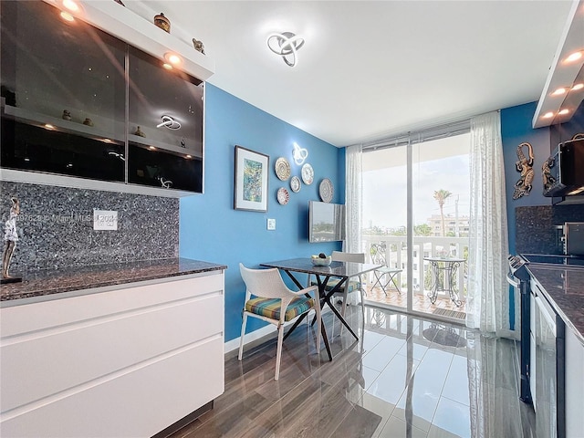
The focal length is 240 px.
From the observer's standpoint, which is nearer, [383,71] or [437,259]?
[383,71]

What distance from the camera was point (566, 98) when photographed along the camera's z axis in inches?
78.9

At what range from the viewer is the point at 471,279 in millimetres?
2854

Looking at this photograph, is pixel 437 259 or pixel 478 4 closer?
pixel 478 4

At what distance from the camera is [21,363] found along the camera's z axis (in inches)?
36.3

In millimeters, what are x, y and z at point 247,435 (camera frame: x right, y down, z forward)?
(-252, 1233, 1393)

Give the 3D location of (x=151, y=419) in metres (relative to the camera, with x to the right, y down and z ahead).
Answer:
(-0.73, 1.04, 1.27)

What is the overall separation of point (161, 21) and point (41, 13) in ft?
1.81

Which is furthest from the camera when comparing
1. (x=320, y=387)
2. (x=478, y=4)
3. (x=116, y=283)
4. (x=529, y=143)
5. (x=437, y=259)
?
(x=437, y=259)

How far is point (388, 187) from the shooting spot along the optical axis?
3699 mm

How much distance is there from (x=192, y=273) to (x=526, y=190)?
3.33 metres

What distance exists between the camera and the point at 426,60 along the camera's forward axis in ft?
6.29

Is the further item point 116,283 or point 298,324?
point 298,324

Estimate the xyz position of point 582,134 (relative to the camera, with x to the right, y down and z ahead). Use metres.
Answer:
(2.37, -0.69, 1.99)

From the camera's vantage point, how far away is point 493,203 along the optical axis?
2.72m

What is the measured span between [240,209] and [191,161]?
2.83ft

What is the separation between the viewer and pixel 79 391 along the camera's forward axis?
105 cm

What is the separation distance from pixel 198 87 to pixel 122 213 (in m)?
1.01

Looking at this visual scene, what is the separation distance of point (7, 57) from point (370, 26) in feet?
6.16

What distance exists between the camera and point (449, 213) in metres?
3.22

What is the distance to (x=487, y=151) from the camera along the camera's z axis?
2762 mm

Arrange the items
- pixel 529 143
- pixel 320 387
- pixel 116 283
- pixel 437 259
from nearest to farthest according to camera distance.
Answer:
pixel 116 283 → pixel 320 387 → pixel 529 143 → pixel 437 259

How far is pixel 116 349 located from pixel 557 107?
3.68 meters
